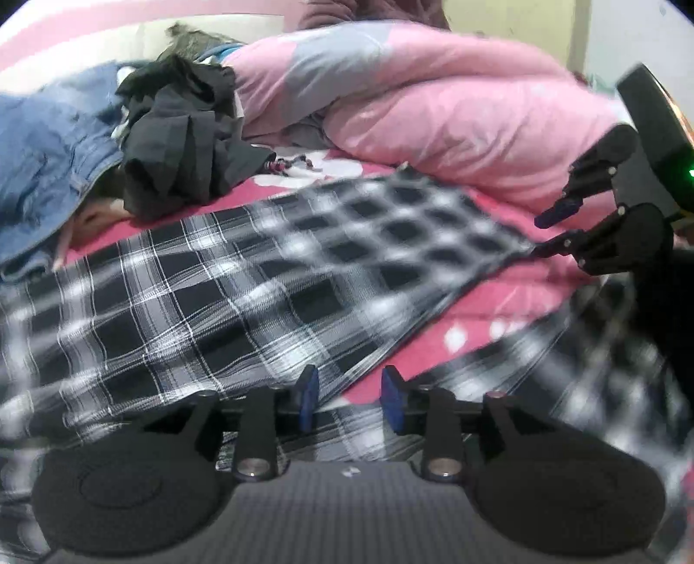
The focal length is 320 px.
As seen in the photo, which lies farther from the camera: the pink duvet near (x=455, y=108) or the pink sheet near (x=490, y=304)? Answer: the pink duvet
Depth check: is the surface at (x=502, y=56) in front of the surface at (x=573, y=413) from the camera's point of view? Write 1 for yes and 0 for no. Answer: 0
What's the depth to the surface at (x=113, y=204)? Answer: 10.8 inches
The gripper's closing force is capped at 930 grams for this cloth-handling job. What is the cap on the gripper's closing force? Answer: The closing force is capped at 930 grams.
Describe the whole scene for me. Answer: A black and white plaid cloth is spread out across a bright pink surface with white spots. Behind it are a blue denim item, a crumpled dark grey garment and a puffy pink and grey cover. Black grippers reach in from the bottom and the right side.
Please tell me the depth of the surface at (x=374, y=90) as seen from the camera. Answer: 16.0 inches
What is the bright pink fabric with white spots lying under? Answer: The black and white checked cloth.
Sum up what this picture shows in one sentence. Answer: Two black grippers are working around a plaid cloth laid out on a messy surface covered with clothes and bedding.
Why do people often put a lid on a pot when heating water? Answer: A lid keeps the heat in, so the water boils faster.
